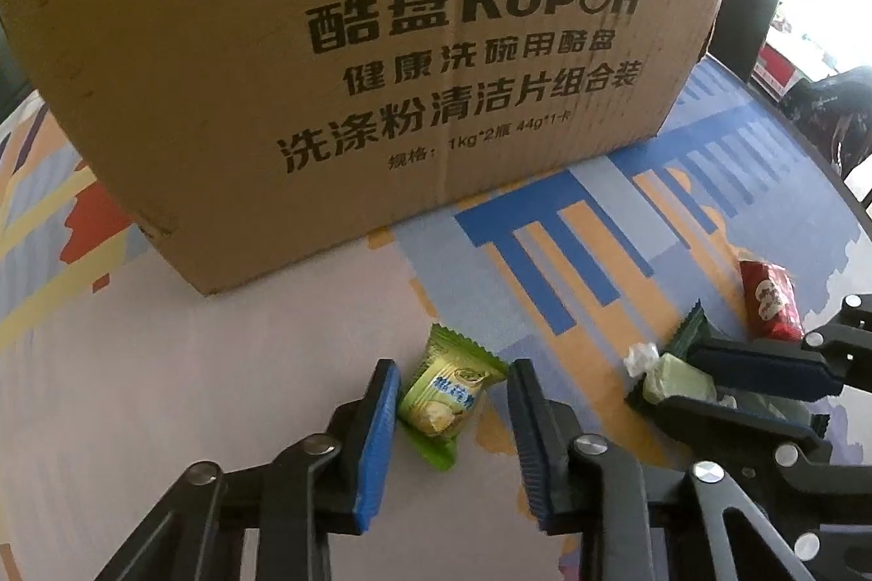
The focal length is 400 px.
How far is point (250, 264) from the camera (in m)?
0.129
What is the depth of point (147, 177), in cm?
7.8
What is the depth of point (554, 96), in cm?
12.6
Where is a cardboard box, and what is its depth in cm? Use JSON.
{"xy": [290, 44], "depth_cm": 7.2}
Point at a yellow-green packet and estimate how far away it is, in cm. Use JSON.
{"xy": [456, 369], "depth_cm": 11.7}
